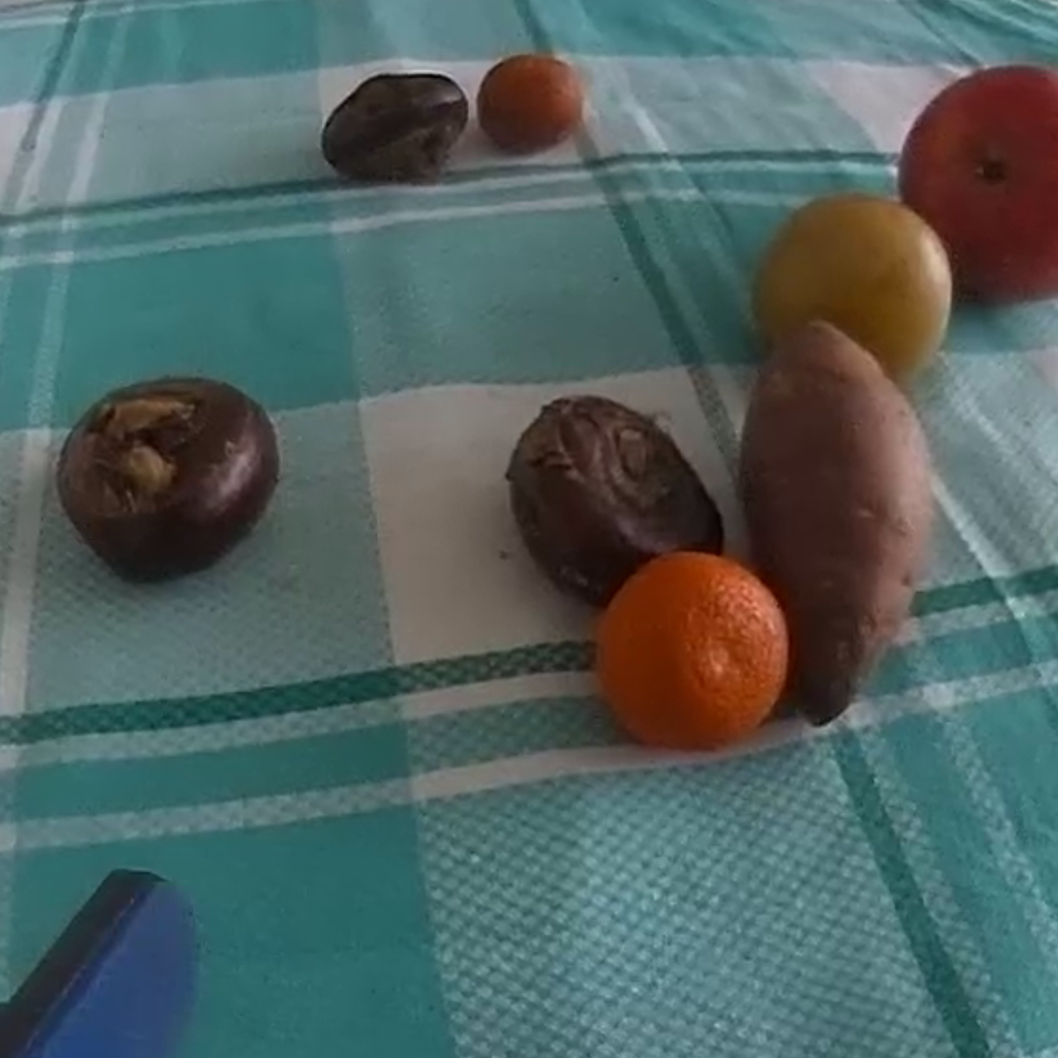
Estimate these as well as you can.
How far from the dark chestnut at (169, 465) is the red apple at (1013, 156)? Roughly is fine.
about 9 inches

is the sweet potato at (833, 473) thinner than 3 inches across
yes

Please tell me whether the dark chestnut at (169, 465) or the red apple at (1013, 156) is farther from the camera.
the red apple

